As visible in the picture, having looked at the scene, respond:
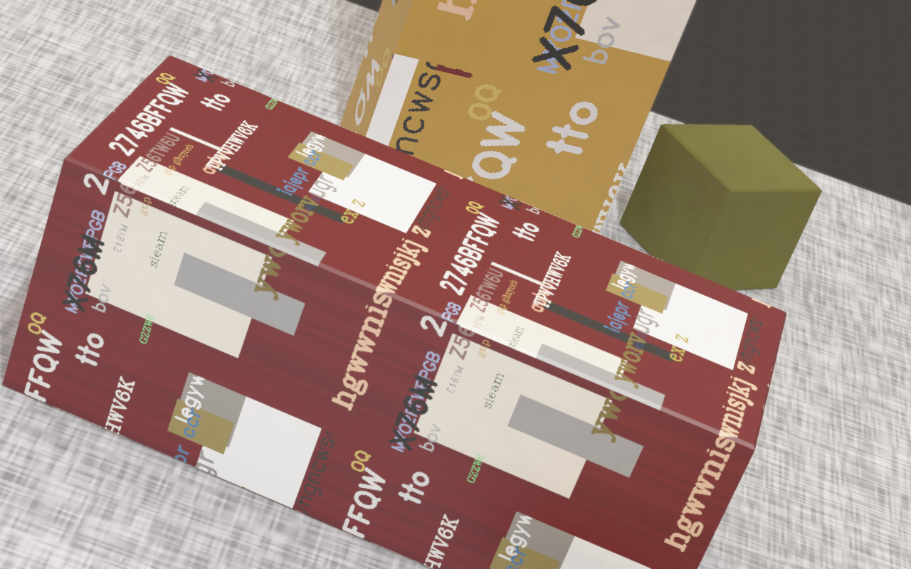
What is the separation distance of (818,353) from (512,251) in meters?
0.201

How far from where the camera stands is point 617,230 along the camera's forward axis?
795mm

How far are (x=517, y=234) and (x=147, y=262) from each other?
0.102 meters

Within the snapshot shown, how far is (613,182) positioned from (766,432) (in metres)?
0.110

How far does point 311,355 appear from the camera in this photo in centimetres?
57.3

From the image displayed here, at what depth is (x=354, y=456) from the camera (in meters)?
0.584

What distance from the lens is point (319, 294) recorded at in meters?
0.565

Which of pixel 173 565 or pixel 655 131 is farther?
pixel 655 131

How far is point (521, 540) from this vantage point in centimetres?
58.3

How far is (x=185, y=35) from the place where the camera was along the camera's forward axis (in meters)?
0.814

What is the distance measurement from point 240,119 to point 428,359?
94 millimetres

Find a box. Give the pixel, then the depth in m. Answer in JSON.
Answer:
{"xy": [387, 340], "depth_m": 0.566}

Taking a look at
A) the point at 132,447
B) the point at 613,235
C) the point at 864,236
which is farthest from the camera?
the point at 864,236

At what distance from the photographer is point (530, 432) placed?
0.568 m

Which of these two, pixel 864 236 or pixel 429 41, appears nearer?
pixel 429 41

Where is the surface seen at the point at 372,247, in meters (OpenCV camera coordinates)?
(-0.021, -0.010, 0.577)

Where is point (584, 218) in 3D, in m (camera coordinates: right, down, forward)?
(0.044, -0.023, 0.776)

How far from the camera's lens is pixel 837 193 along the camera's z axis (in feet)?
2.899
